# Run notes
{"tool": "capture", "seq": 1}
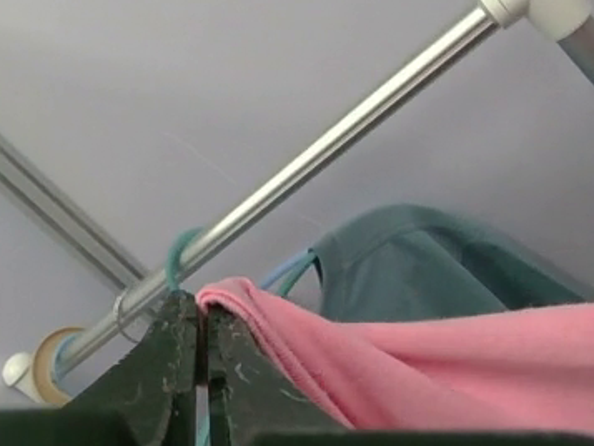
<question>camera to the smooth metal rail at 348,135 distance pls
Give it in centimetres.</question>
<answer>roughly 38.6 cm</answer>
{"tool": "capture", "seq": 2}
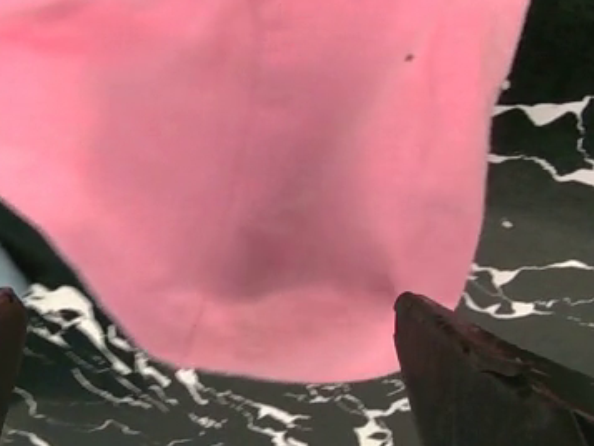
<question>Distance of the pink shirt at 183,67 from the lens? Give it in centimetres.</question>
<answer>roughly 13.0 cm</answer>
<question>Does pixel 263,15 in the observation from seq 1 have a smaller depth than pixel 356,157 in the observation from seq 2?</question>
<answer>no</answer>
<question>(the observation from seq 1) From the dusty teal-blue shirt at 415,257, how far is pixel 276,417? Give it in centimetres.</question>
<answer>roughly 49.7 cm</answer>
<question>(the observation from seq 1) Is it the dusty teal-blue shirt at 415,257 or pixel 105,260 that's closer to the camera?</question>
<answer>the dusty teal-blue shirt at 415,257</answer>
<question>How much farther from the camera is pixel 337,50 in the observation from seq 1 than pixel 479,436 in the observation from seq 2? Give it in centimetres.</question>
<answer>44.7 cm</answer>
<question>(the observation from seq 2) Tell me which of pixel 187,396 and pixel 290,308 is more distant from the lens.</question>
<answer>pixel 187,396</answer>
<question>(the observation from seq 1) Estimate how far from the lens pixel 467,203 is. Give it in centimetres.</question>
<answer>roughly 62.3 cm</answer>
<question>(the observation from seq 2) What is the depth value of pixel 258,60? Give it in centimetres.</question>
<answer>roughly 12.6 cm</answer>
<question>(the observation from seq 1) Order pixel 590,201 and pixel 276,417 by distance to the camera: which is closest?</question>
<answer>pixel 276,417</answer>
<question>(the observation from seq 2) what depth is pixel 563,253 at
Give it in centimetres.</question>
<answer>roughly 18.2 cm</answer>
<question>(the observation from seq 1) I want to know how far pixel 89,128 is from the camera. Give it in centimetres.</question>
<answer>roughly 61.4 cm</answer>
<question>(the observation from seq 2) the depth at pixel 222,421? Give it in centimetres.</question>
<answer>roughly 27.6 cm</answer>
